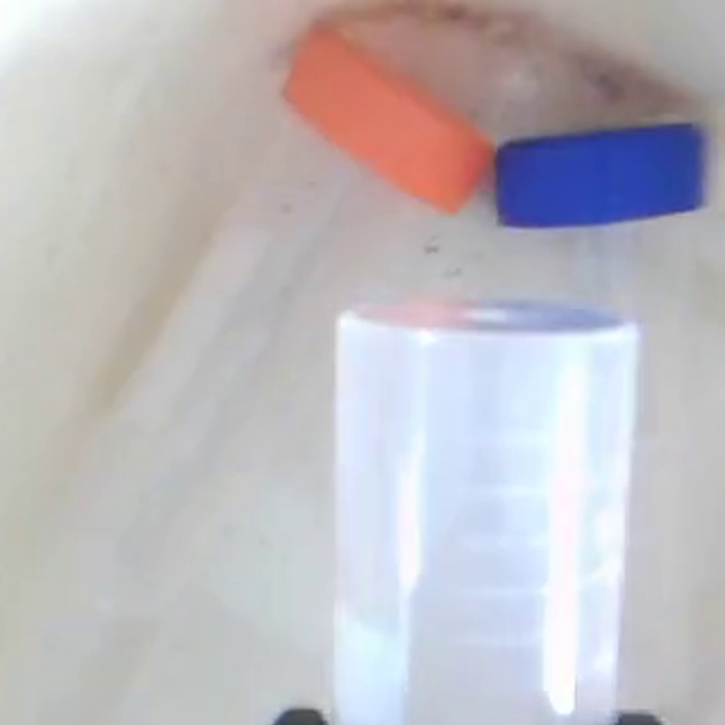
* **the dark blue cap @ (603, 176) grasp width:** 0.6 inches
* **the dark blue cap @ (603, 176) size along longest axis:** 1.3 inches
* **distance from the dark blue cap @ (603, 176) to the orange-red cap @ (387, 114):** 1.3 inches
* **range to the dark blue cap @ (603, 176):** 6.8 inches
